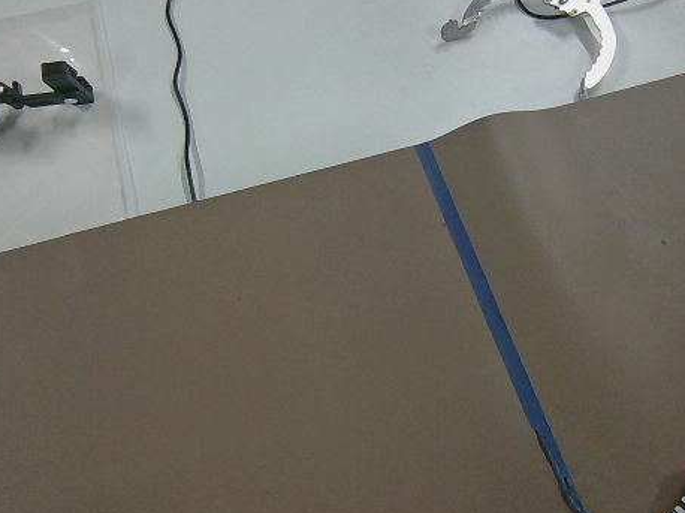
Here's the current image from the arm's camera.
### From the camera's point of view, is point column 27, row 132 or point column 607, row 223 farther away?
point column 27, row 132

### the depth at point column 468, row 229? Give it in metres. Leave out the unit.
0.438

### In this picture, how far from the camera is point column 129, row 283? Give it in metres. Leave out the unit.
0.428

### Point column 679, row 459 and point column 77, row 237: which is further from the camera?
point column 77, row 237

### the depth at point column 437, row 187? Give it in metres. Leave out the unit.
0.451

